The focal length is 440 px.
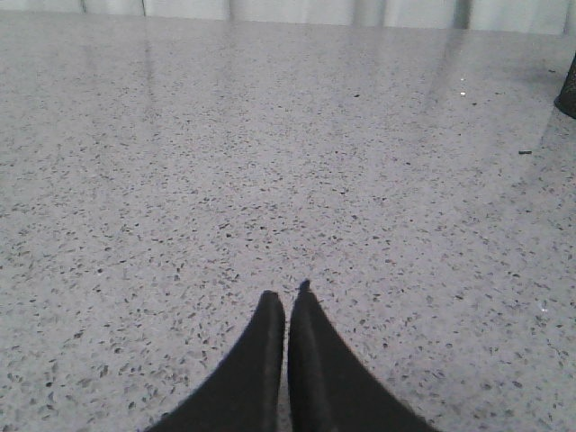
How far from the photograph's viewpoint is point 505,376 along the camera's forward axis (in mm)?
159

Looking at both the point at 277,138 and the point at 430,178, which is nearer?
the point at 430,178

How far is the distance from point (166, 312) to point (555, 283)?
0.170 metres

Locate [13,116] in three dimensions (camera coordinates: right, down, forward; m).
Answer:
(-0.190, -0.056, 0.308)

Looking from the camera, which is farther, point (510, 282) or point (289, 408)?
point (510, 282)

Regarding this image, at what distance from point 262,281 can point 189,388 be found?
5.5cm

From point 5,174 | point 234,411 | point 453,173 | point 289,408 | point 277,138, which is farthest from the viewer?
point 277,138

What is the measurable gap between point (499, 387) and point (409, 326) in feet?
0.117

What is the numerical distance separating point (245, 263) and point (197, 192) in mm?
63

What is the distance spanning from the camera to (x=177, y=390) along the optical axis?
0.148 m

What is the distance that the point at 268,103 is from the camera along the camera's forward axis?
35.4 centimetres

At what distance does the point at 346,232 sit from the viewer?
22.2cm

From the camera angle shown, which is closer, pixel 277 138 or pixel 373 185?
pixel 373 185

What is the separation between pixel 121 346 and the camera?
0.160 meters

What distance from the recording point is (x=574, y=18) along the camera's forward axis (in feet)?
2.043

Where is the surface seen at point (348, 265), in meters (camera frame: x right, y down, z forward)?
(0.028, 0.031, 0.203)

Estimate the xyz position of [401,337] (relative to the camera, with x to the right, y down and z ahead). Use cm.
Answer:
(4.3, 5.3, 17.1)

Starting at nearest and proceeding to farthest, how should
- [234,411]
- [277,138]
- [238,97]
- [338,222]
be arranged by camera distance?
[234,411] → [338,222] → [277,138] → [238,97]

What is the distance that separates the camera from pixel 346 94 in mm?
381

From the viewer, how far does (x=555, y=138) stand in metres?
0.330

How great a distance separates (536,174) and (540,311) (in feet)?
0.417

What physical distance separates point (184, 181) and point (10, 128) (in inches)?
5.30

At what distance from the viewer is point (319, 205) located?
240 mm
